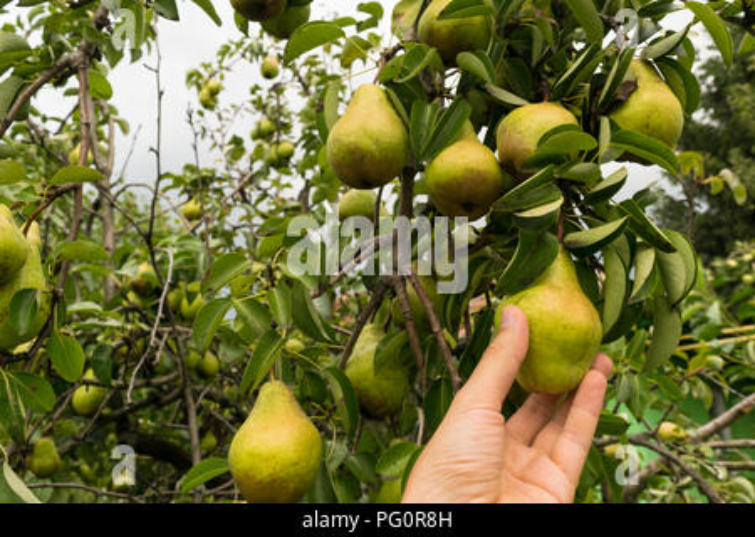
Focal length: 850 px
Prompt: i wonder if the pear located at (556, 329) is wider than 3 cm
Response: yes

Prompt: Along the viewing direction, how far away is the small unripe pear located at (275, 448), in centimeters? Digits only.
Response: 62.9

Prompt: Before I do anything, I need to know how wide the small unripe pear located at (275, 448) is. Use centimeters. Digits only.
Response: 6.8

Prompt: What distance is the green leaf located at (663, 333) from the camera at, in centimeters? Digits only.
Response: 60.2

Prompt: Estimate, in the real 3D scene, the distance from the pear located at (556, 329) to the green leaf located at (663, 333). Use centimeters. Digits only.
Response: 10.1

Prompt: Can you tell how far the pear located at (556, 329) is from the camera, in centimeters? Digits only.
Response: 55.1

